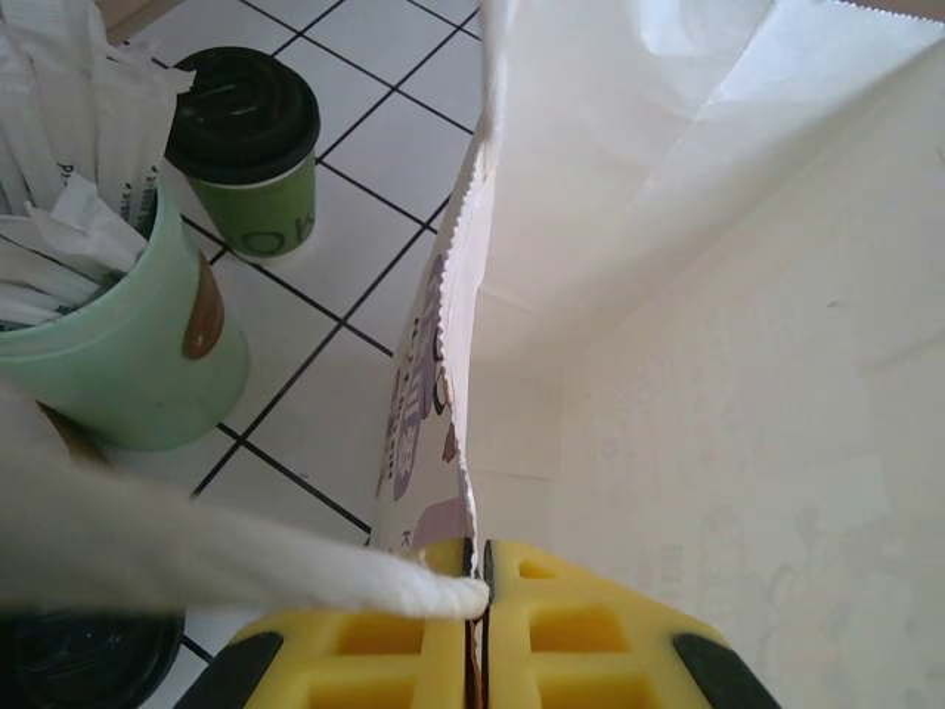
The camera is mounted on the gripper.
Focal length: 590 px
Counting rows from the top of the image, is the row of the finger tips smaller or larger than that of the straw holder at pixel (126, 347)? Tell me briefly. The row number is larger for the finger tips.
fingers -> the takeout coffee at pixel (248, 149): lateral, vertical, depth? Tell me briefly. Head 0.117m to the left, 0.035m up and 0.247m forward.
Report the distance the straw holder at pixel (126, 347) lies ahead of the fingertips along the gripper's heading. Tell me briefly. 0.151m or so.
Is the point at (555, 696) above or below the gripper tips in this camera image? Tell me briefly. The point at (555, 696) appears below the gripper tips in the camera image.
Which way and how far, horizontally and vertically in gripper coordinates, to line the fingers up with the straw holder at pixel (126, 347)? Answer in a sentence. It's 0.147m to the left and 0.033m down in the gripper's frame.
